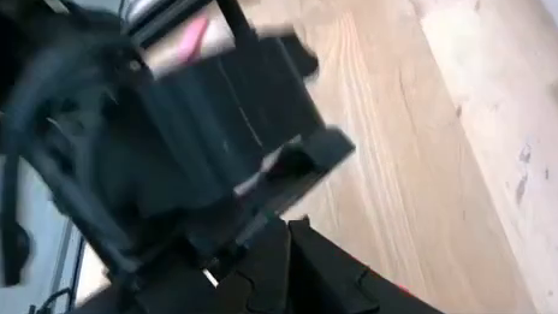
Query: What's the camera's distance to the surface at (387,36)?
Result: 32.2 centimeters
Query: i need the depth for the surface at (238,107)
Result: 10.4 centimeters
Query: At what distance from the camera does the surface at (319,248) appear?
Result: 8.5 centimeters
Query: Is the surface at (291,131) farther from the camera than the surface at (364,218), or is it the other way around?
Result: the surface at (364,218)
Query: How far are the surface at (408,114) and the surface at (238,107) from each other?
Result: 20.4 centimeters
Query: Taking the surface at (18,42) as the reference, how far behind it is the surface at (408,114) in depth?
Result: 15.8 centimeters
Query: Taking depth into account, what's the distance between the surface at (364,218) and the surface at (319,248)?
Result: 18.9 centimeters
